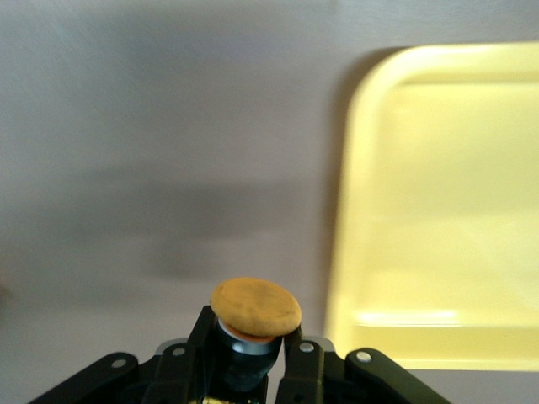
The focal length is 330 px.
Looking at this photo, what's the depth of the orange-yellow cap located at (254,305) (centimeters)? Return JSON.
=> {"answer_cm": 12.7}
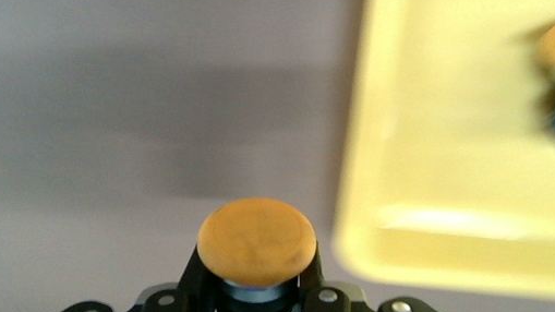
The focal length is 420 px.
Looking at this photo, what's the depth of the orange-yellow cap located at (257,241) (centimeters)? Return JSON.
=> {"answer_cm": 12.9}
